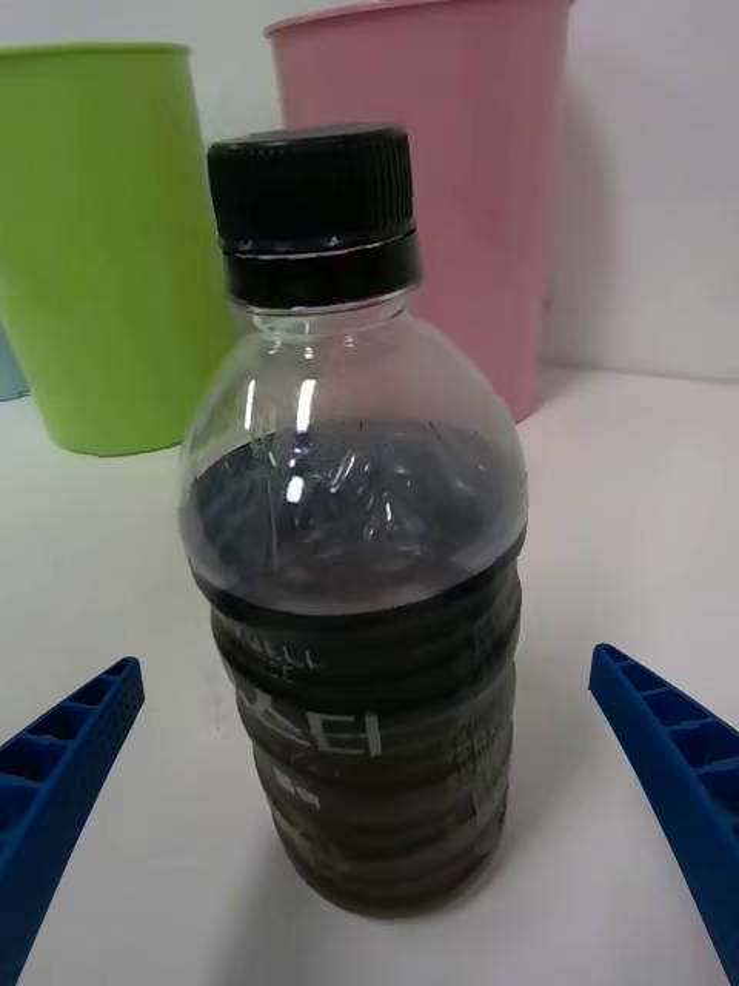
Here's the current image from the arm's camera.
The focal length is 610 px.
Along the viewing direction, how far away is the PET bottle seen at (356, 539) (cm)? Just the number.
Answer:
9.4
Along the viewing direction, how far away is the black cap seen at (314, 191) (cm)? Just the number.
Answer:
8.0
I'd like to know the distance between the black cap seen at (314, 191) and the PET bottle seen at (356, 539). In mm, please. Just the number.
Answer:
49
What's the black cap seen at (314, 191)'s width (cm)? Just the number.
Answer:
2.9
